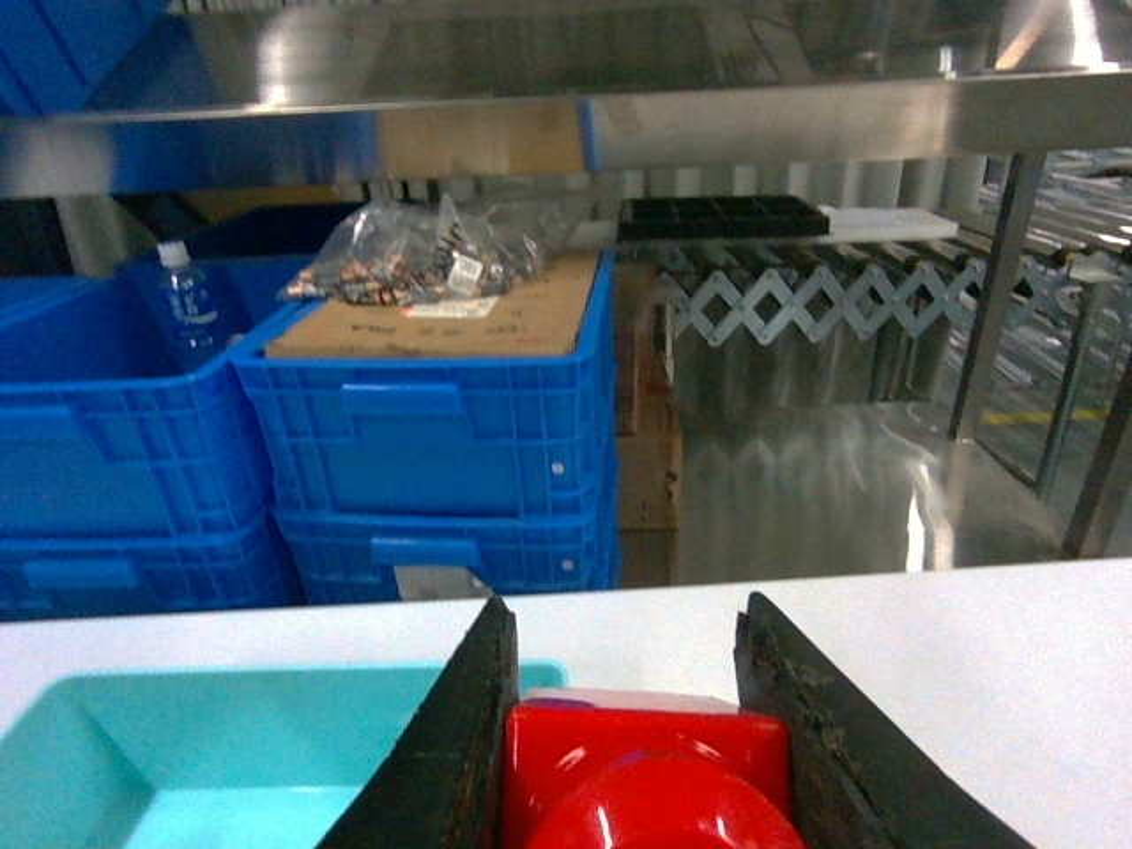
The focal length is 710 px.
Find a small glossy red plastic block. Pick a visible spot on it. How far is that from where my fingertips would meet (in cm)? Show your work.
Where the fingertips would meet: pixel (635, 602), depth ≈ 10.1 cm
Small glossy red plastic block: pixel (607, 770), depth ≈ 7.0 cm
Ahead = object depth - fingertip depth = 7.0 - 10.1 = -3.1 cm
Right of the fingertips ≈ -0.6 cm
Down from the fingertips ≈ 1.0 cm
Distance = √(ahead² + right² + down²) = √((-3.1)² + (-0.6)² + 1.0²) = 3.3 cm
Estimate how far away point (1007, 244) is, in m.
1.179
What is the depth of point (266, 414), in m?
0.635
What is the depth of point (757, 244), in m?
1.544
